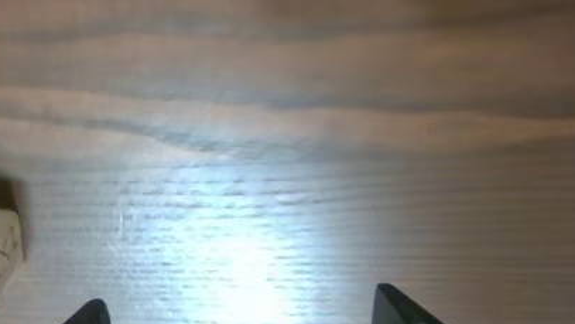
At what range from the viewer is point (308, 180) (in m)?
0.19

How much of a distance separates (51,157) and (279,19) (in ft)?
0.36

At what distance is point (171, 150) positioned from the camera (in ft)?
0.60

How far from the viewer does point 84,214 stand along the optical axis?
0.633 feet

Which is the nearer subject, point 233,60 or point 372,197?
point 233,60

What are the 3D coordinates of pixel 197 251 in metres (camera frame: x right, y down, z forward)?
(-0.040, 0.039, 0.199)

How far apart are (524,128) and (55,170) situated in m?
0.19

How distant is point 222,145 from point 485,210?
10.7 centimetres

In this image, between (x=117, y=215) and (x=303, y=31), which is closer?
(x=303, y=31)

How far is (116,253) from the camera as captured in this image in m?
0.20

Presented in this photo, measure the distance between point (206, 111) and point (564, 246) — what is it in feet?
0.50

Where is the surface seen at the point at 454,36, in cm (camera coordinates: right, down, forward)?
(5.7, -4.4, 16.7)

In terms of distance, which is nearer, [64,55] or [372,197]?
[64,55]

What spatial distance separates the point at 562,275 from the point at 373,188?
87 millimetres

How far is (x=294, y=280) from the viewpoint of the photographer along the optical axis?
20.5cm

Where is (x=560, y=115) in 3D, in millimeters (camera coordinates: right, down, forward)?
(97, -17, 177)

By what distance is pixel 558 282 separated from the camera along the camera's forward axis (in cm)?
20.4

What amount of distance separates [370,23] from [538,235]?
109 millimetres

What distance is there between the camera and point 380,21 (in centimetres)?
16.5

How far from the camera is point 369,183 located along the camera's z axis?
0.19 meters

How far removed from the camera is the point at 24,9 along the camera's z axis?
16.1cm
